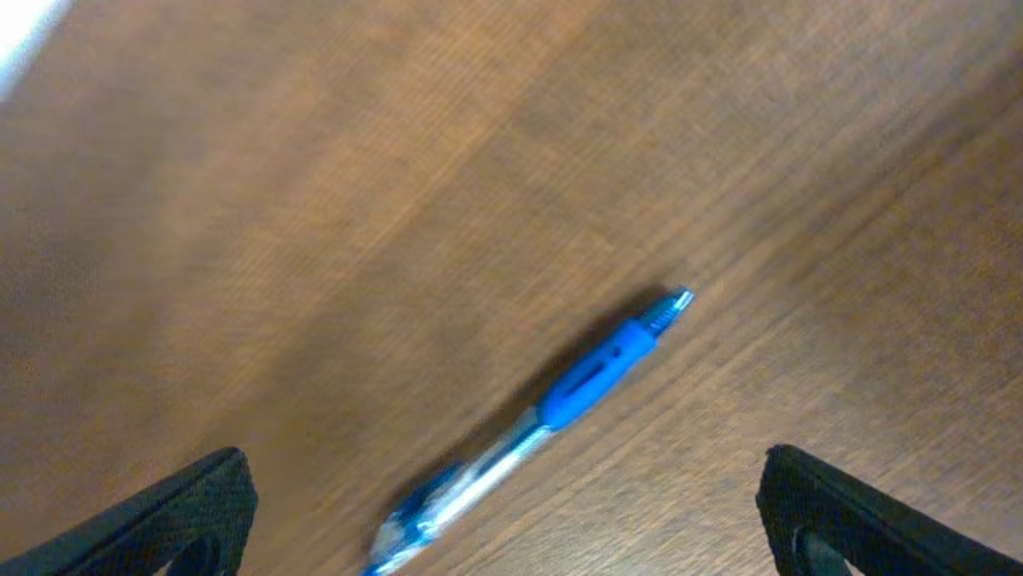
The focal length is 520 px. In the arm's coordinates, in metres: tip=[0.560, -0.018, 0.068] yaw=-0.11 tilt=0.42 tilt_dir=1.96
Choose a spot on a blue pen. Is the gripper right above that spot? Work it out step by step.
Blue pen: at (445, 496)
Where the gripper would land: (553, 383)
Offset right in the picture ≈ -0.035 m
Offset up in the picture ≈ -0.041 m
Picture right, in the arm's axes = (cos(yaw), sin(yaw)) = (cos(-0.11), sin(-0.11)) = (0.994, -0.110)
Picture up, in the arm's axes = (-sin(yaw), cos(yaw)) = (0.110, 0.994)
Move = offset right × picture right + offset up × picture up = -0.035 × (0.994, -0.110) + (-0.041) × (0.110, 0.994) = (-0.039, -0.037) m
Target = tip + move = (0.560, -0.018) + (-0.039, -0.037) = (0.521, -0.055) m
Distance to move = √((-0.039)² + (-0.037)²) = 0.054 m
Lined up (within 0.02 m)? 0.054 ≥ 0.02, so no
